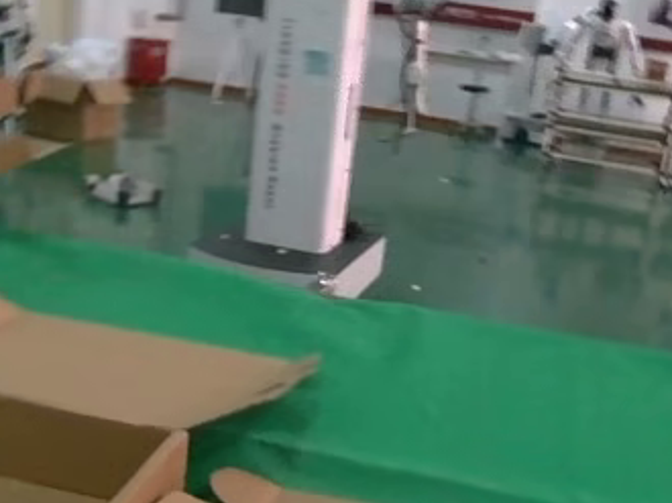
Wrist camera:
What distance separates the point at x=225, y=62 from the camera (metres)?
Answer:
7.451 m.
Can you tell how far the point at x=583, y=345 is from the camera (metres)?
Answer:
Estimated at 0.741 m.
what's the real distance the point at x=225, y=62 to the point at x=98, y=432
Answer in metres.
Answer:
The distance is about 7.286 m.
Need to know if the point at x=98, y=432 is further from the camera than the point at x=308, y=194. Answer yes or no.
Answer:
no
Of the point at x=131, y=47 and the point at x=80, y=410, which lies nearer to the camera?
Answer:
The point at x=80, y=410 is the nearer one.
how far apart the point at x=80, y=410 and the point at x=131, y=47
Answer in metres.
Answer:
About 7.055 m, straight-line.
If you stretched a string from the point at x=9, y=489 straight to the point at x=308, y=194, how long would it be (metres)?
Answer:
They're about 2.184 m apart.
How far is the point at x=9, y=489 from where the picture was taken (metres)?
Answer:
About 0.463 m from the camera.
